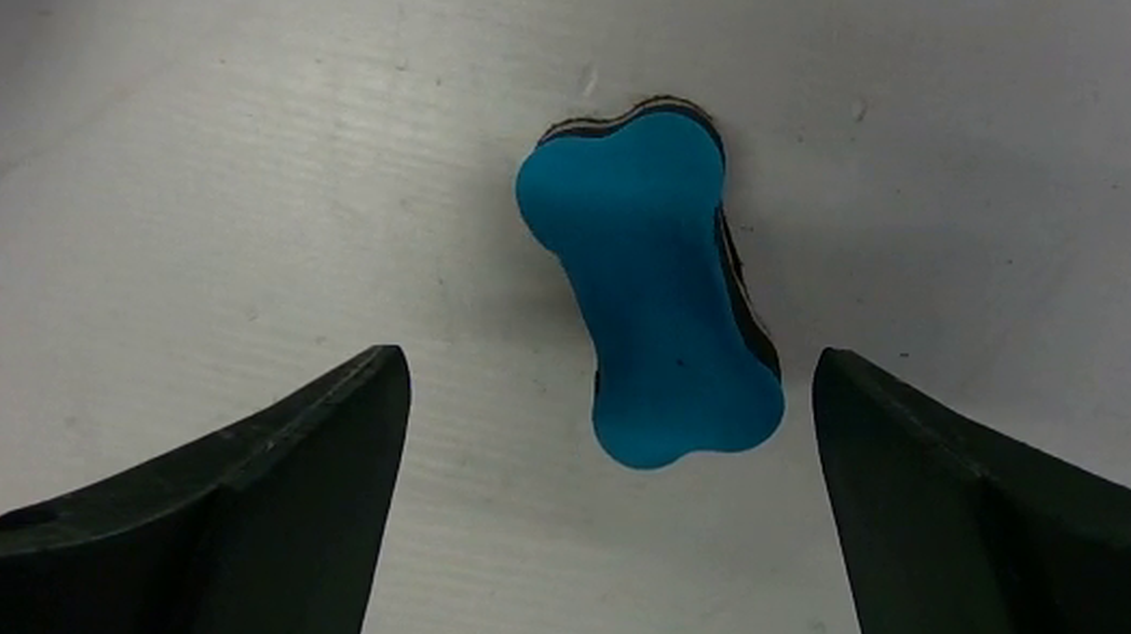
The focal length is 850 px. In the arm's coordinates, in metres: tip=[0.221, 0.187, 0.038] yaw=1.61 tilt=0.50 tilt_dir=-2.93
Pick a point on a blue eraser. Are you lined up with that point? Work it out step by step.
Blue eraser: pixel (618, 195)
Going straight down, the gripper lands at: (603, 314)
Offset right in the image ≈ 0.003 m
Offset up in the image ≈ 0.025 m
Image right, in the arm's axes = (cos(yaw), sin(yaw)) = (cos(1.61), sin(1.61)) = (-0.039, 0.999)
Image up, in the arm's axes = (-sin(yaw), cos(yaw)) = (-0.999, -0.039)
Move = offset right × image right + offset up × image up = 0.003 × (-0.039, 0.999) + 0.025 × (-0.999, -0.039) = (-0.025, 0.002) m
Target = tip + move = (0.221, 0.187) + (-0.025, 0.002) = (0.196, 0.189) m
Length of the move = √((-0.025)² + 0.002²) = 0.025 m
Lined up (within 0.02 m)? 0.025 ≥ 0.02, so no
